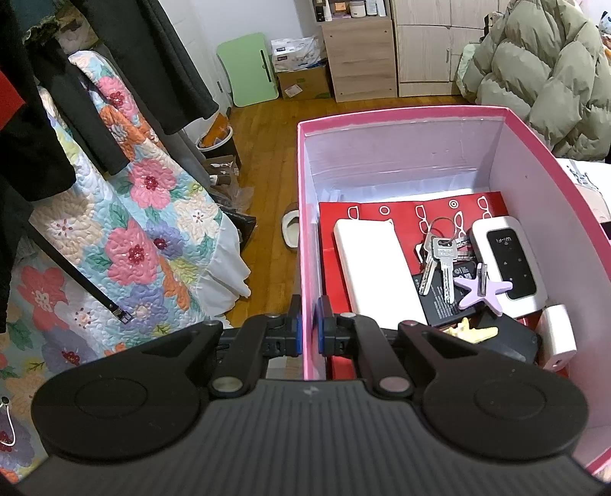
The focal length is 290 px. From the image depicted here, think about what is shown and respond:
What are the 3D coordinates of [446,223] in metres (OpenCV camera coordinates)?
(0.129, -0.015, 0.248)

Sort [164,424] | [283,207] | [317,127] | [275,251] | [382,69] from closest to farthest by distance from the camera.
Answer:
1. [164,424]
2. [317,127]
3. [275,251]
4. [283,207]
5. [382,69]

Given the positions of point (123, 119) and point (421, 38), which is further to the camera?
point (421, 38)

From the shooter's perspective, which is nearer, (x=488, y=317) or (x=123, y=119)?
(x=488, y=317)

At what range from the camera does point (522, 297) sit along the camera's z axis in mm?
186

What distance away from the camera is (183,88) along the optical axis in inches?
24.11

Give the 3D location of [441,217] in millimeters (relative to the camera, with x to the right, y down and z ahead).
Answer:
(125, -20, 251)

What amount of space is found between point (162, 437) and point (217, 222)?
2.840 feet

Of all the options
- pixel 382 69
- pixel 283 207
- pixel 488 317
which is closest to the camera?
pixel 488 317

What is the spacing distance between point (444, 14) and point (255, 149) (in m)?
1.513

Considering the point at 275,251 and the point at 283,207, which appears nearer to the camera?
the point at 275,251

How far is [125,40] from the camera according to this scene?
18.32 inches

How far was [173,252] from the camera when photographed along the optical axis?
78.2 centimetres

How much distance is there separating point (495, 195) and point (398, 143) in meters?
0.123

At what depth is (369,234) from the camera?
8.79 inches

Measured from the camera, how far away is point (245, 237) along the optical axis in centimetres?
116.4

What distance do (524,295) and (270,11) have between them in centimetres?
218.3

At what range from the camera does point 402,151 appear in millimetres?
244

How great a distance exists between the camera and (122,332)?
1.885ft

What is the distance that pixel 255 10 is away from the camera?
1.526 metres

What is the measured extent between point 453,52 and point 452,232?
1.891 meters

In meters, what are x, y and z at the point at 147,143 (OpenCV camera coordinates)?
(-0.442, -0.260, 0.660)

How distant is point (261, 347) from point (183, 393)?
29 millimetres
